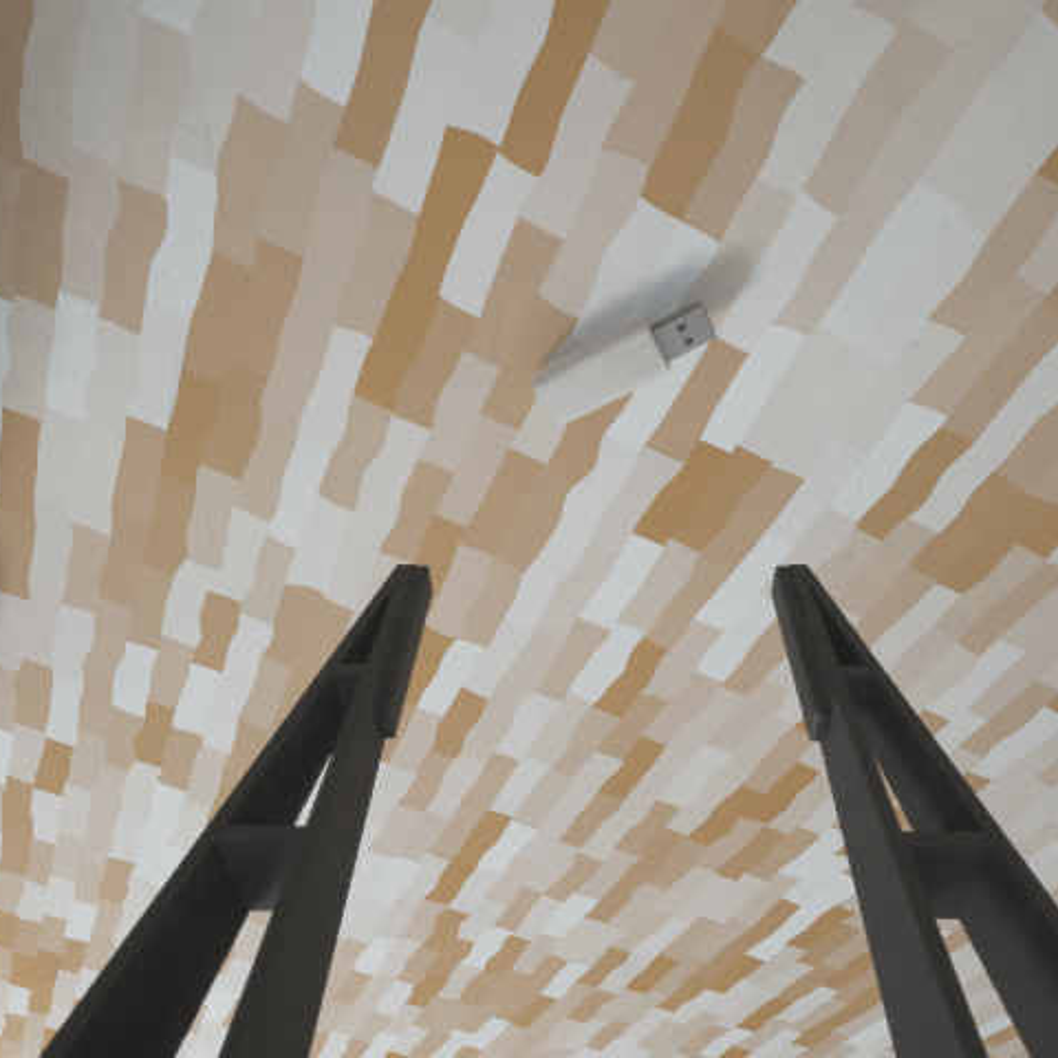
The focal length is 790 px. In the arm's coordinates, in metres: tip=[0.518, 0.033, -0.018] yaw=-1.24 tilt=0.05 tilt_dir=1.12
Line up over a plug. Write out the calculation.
Plug: pixel (620, 362)
Spot straight below the gripper: (610, 412)
Offset right in the image: about 0.003 m
Offset up in the image: about 0.017 m
Image right, in the arm's axes = (cos(yaw), sin(yaw)) = (cos(-1.24), sin(-1.24)) = (0.325, -0.946)
Image up, in the arm's axes = (-sin(yaw), cos(yaw)) = (0.946, 0.325)
Move = offset right * image right + offset up * image up = 0.003 * (0.325, -0.946) + 0.017 * (0.946, 0.325) = (0.017, 0.003) m
New position = tip + move = (0.518, 0.033) + (0.017, 0.003) = (0.535, 0.036) m
Length of the move = sqrt(0.017^2 + 0.003^2) = 0.017 m
Lined up before moving (within 0.02 m)? 0.017 < 0.02, so yes
